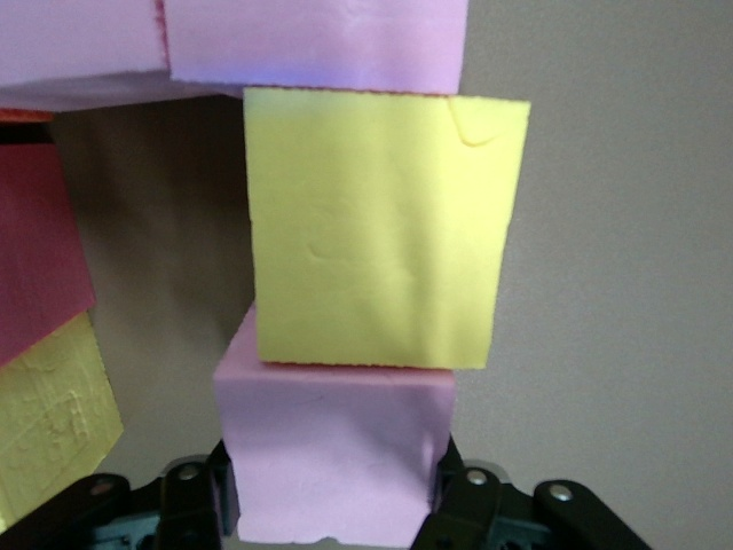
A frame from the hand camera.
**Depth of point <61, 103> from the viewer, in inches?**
5.0 inches.

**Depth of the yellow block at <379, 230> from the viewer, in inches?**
3.8 inches.

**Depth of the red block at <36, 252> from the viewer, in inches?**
5.4 inches.

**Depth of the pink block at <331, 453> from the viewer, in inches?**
4.6 inches.

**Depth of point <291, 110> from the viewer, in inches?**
3.5 inches.

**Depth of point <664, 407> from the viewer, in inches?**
7.2 inches.

